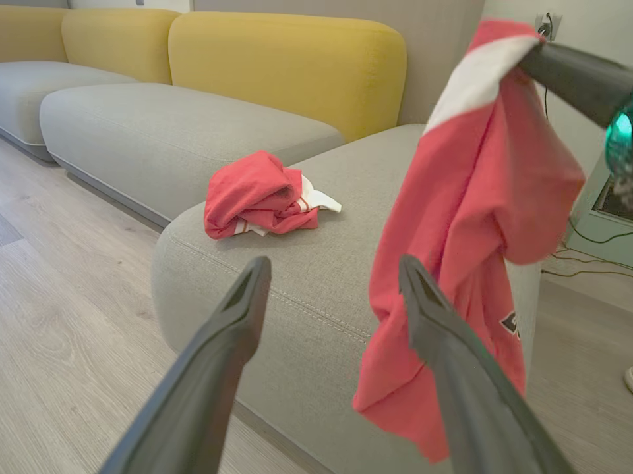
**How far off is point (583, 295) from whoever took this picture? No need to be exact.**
About 949 millimetres.

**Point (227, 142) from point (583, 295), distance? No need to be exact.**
About 1168 millimetres.

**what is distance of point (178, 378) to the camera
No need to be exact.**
About 68 millimetres.

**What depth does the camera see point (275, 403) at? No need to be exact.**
About 448 millimetres.

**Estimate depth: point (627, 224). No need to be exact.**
About 1046 millimetres.

